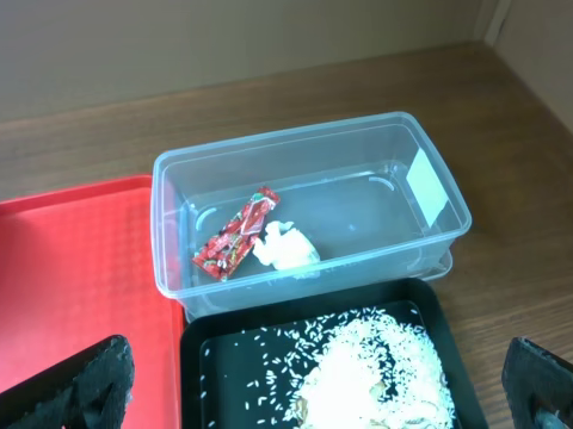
how far behind pixel (160, 207), depth-wise, is pixel (507, 218)? Measure in inches. Round it.
Answer:
about 3 in
Tell me how far into the scene pixel (553, 322) sits, measured from the camera. Measure in inches. Round it.
Answer:
about 16 in
Estimate the extra distance from the camera to pixel (548, 131) compared with pixel (236, 335). Measure in inches. Round it.
Answer:
about 6 in
how far past pixel (151, 395) is pixel (267, 182), depth-wise
Measure in inches. Round it.
Answer:
about 5 in
